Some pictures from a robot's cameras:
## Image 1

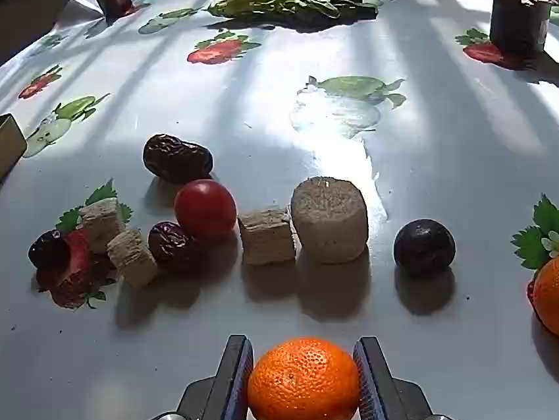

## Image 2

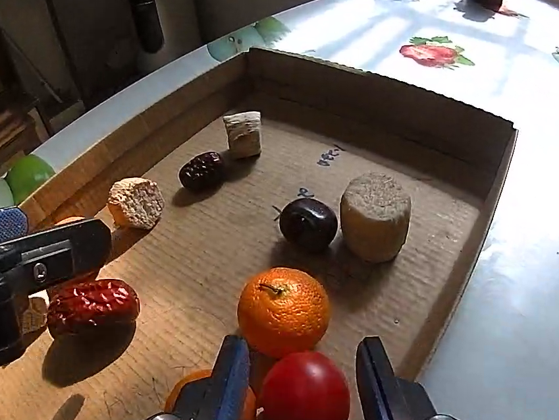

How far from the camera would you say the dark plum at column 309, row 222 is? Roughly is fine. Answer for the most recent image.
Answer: About 182 millimetres.
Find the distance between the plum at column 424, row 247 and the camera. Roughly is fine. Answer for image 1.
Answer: About 161 millimetres.
